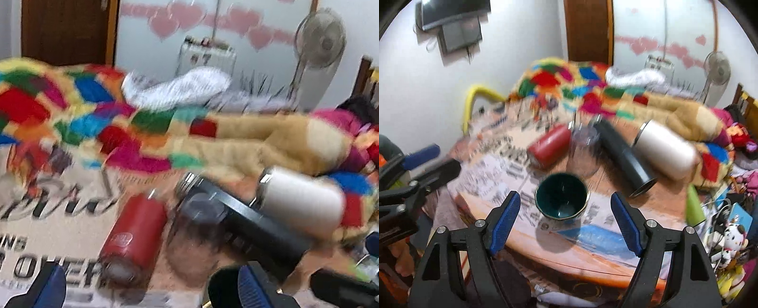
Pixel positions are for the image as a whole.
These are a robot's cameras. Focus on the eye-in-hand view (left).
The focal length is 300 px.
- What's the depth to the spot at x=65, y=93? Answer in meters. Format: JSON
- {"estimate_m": 0.945}
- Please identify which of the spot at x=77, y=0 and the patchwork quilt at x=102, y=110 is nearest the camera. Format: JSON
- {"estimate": "patchwork quilt at x=102, y=110"}
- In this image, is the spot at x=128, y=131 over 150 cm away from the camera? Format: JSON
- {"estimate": false}
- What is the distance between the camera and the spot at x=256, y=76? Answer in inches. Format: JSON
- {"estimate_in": 92.2}
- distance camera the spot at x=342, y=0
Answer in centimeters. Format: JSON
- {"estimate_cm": 179.6}
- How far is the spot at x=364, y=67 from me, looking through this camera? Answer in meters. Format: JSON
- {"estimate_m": 1.546}
